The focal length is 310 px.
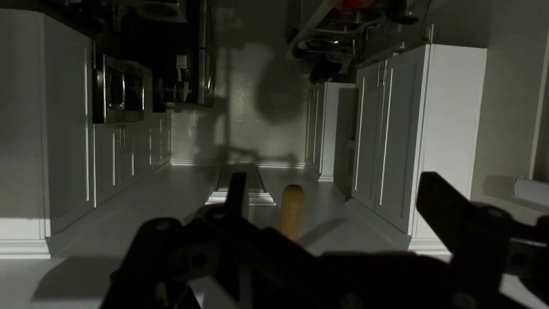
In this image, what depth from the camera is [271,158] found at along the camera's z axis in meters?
4.435

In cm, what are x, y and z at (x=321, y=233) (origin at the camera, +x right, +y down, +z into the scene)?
(29.2, 51.2, 205.5)

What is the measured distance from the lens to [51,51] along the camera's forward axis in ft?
4.667

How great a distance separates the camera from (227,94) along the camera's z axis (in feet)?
13.902

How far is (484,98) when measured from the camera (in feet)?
5.630

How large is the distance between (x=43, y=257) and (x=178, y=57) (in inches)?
90.06

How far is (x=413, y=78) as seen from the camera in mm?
1819

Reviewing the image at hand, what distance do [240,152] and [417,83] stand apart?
2.903 m

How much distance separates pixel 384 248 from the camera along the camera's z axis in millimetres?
1859

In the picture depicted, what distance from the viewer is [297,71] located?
4399mm

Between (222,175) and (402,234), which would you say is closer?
(402,234)

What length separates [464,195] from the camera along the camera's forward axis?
177.7cm

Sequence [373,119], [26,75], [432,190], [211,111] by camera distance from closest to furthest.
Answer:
[432,190] < [26,75] < [373,119] < [211,111]

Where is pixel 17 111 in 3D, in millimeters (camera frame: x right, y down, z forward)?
(-1113, -189, 1357)

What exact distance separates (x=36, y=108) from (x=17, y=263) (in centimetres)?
66.9

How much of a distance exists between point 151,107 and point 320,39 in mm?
1931

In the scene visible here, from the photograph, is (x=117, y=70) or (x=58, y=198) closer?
(x=58, y=198)

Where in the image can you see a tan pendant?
[292,210]
